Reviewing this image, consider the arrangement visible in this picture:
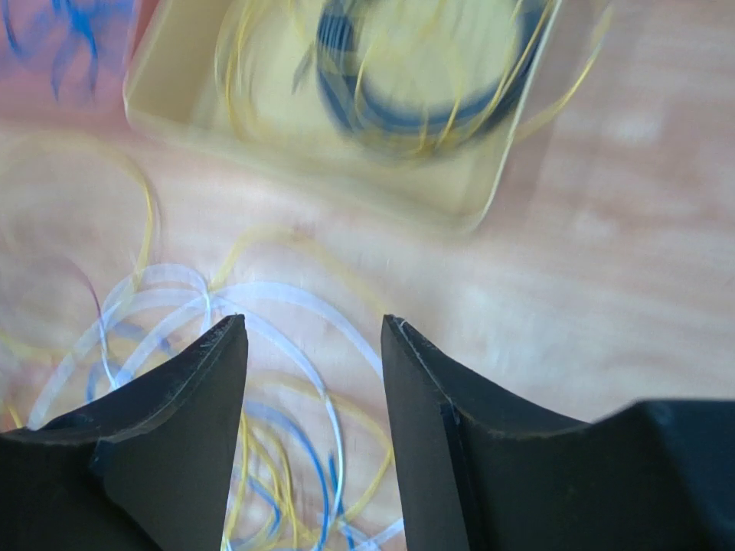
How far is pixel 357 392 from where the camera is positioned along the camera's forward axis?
0.845ft

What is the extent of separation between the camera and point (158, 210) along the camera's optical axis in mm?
283

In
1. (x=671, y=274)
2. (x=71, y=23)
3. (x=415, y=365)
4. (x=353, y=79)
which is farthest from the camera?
(x=71, y=23)

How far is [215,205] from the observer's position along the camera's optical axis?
278 millimetres

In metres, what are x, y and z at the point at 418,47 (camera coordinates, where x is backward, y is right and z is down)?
(-0.269, 0.027, -0.123)

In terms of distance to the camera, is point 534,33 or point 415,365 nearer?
point 415,365

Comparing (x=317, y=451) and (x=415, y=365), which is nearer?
(x=415, y=365)

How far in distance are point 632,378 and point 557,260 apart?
6.4 centimetres

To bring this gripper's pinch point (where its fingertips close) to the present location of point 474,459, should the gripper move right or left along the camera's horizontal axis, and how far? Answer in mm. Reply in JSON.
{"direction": "right", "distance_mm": 30}

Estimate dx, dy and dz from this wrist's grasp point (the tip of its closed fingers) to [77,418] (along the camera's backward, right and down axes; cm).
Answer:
(7.8, -2.7, 0.5)

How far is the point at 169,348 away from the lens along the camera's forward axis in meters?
0.274

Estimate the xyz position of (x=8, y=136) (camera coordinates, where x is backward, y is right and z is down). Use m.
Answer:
(-0.303, -0.240, -0.093)

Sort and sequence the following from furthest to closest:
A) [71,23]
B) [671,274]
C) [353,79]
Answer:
1. [71,23]
2. [353,79]
3. [671,274]

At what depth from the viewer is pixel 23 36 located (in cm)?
30.8

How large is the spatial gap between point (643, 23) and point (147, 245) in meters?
0.288

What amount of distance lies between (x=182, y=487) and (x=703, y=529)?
7.2 centimetres

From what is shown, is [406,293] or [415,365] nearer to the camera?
[415,365]

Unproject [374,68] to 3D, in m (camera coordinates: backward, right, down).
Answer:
(-0.270, 0.003, -0.113)

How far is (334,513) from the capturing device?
253 mm

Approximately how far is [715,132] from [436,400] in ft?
0.784

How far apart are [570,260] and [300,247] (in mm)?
136

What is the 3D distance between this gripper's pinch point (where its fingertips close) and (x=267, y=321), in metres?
0.125

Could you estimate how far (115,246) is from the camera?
0.285m

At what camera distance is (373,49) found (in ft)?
0.891

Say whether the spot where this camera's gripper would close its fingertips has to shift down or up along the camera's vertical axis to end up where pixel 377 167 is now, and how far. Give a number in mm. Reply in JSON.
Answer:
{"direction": "up", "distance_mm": 74}

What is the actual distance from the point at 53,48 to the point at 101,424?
0.338 meters

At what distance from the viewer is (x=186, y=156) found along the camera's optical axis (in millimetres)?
284
